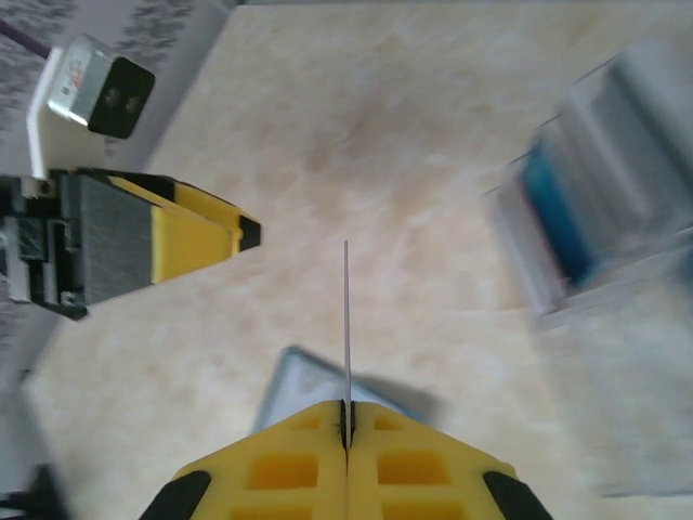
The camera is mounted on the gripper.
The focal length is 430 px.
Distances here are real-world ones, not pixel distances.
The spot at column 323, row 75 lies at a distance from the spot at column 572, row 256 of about 38 cm.
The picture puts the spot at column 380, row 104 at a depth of 44 cm.
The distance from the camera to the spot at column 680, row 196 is 18 cm.
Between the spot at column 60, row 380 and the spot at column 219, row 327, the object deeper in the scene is the spot at column 60, row 380.
